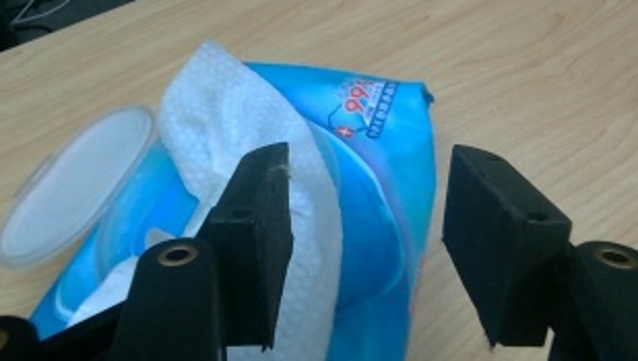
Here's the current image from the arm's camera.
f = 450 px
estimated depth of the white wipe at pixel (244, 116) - 17.3 cm
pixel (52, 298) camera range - 16.0 cm
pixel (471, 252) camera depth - 8.9 cm
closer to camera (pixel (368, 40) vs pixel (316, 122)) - Pixel (316, 122)
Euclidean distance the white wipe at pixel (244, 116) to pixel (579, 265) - 13.1 cm
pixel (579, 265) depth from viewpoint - 6.8 cm
